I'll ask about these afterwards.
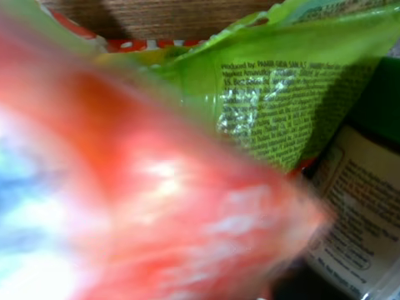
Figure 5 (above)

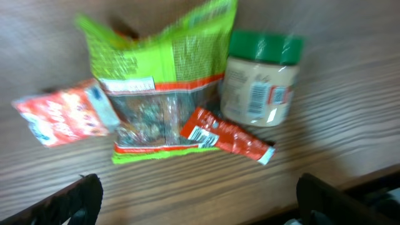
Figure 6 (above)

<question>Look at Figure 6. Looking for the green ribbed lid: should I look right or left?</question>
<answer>right</answer>
